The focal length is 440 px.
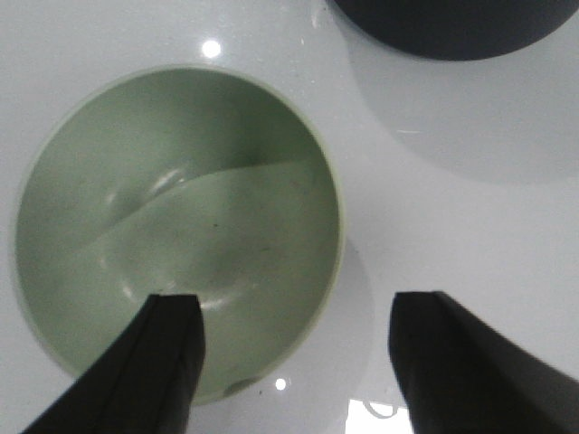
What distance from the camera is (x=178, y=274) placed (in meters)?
0.238

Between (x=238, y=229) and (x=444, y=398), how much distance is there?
16.4cm

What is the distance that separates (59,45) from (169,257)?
14.3 centimetres

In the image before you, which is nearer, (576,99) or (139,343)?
(139,343)

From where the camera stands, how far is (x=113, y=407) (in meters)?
0.075

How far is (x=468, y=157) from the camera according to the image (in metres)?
0.241

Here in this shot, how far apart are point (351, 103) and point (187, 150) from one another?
9.4 cm

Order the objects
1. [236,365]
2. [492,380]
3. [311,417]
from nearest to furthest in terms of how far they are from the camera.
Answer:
[492,380] → [236,365] → [311,417]

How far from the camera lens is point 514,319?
0.738ft

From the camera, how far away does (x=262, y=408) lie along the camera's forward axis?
22.4 centimetres

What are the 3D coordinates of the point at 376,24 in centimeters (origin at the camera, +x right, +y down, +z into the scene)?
(4.9, -9.8, 24.1)

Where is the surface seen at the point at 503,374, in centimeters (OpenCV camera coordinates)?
(3.6, 2.8, 7.5)

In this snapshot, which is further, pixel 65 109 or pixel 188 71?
pixel 65 109

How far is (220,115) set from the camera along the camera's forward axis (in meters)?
0.216

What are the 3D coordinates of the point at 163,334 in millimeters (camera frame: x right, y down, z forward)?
(-26, 27, 93)

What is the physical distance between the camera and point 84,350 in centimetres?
18.8

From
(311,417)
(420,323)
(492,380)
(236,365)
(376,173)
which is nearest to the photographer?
(492,380)

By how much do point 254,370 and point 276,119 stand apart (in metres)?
0.108

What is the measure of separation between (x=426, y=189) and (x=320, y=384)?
0.377 feet

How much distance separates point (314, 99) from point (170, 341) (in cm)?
18.7

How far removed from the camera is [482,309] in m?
0.226

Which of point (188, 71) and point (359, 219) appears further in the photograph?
point (359, 219)

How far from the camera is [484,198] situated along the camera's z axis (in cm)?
23.7
